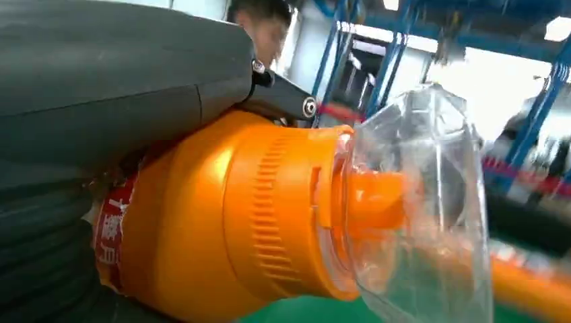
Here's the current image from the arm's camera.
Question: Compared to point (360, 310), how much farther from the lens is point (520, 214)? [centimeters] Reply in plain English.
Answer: Estimated 33.3 centimetres.

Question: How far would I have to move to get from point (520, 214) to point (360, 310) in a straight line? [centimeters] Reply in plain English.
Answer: Roughly 54.6 centimetres in a straight line.

